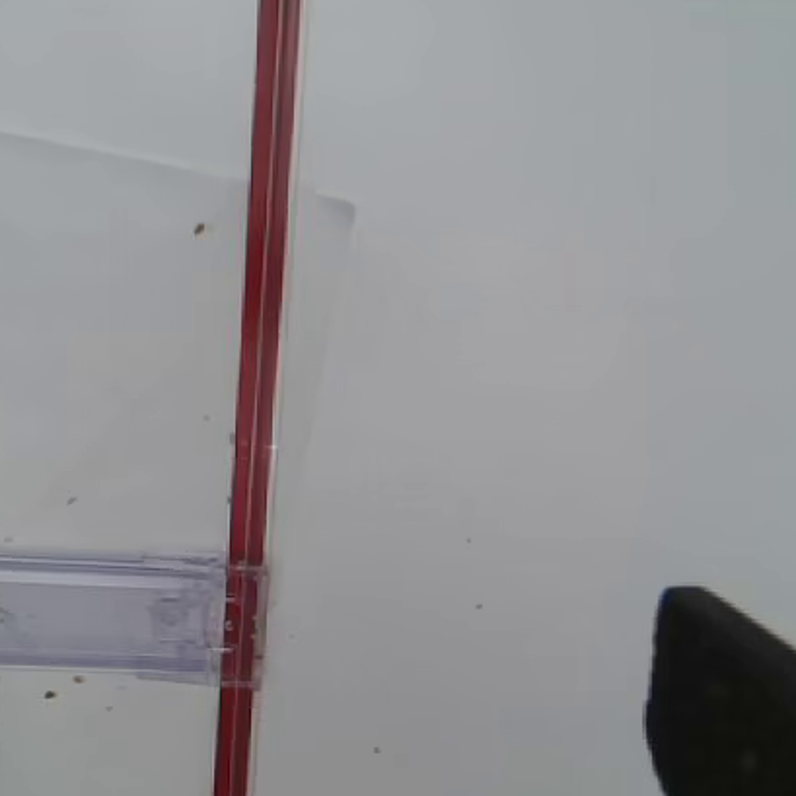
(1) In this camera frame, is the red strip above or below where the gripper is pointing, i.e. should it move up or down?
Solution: down
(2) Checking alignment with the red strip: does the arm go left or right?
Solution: left
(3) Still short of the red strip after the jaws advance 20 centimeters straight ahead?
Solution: no
